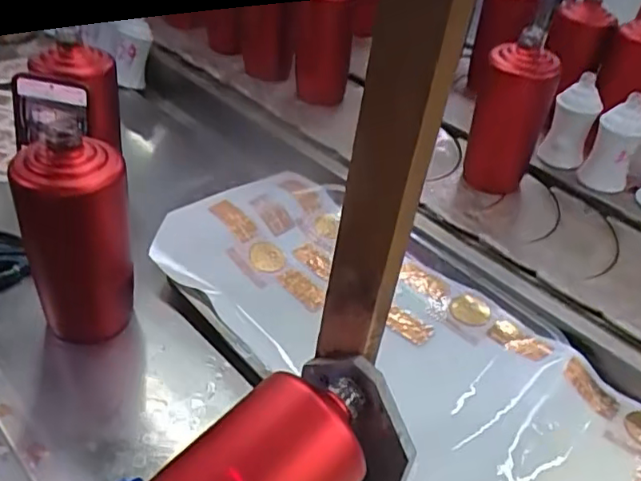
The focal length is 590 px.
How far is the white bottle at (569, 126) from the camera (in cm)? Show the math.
Opposite edges: (591, 71), (554, 168)
True size ≈ 14.2 cm
Apparent size = √((591 - 554)² + (168 - 71)²) = 104 px
Depth = focal length · true size / apparent size = 590 · 14.2 / 104 = 80.6 cm
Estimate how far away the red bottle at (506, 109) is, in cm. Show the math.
Opposite edges: (530, 48), (488, 193)
True size ≈ 19.1 cm
Apparent size = √((530 - 488)² + (193 - 48)²) = 151 px
Depth = focal length · true size / apparent size = 590 · 19.1 / 151 = 74.6 cm
